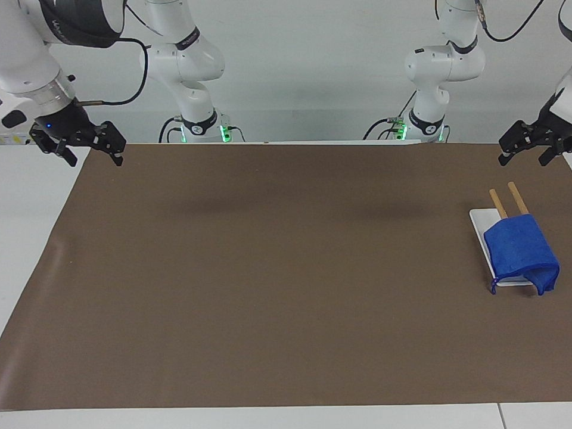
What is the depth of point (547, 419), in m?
0.777
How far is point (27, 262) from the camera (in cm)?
96.7
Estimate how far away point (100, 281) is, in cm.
94.0
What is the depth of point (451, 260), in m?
0.991
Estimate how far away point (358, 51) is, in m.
1.645
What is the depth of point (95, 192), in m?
1.111
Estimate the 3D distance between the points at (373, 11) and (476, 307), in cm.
122.5
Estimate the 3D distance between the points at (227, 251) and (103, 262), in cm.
32.4
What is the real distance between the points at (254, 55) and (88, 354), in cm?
132.3
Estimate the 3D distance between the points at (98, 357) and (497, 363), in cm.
91.1
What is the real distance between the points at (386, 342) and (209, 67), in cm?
91.5
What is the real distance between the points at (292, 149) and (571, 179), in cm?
90.9
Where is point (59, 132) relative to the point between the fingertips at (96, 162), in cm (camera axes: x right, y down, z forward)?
1.2, -3.2, -12.6
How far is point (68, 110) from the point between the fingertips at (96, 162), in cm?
16.2
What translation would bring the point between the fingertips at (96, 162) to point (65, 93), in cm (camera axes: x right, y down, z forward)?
4.8, -8.7, -16.3
